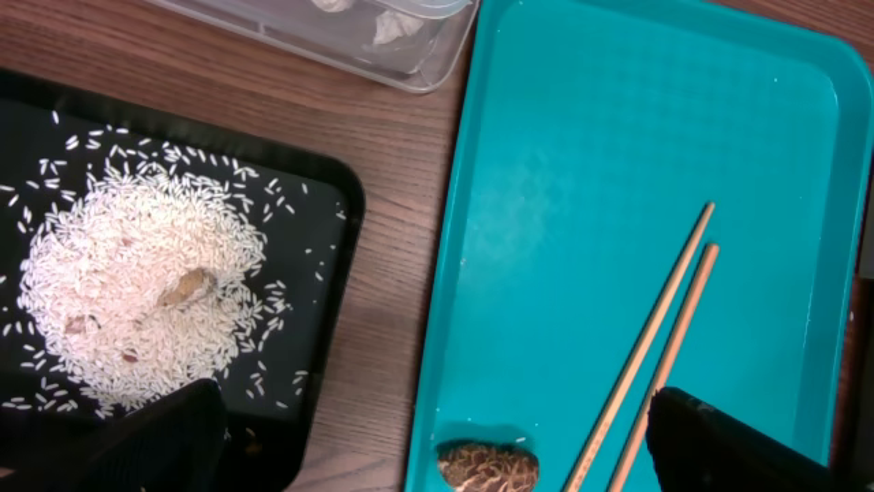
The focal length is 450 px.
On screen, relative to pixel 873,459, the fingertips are higher.
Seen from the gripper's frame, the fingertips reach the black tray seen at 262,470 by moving 3.9 inches to the left, 6.1 inches down and 3.9 inches forward.
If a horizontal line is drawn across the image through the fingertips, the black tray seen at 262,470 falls below it.
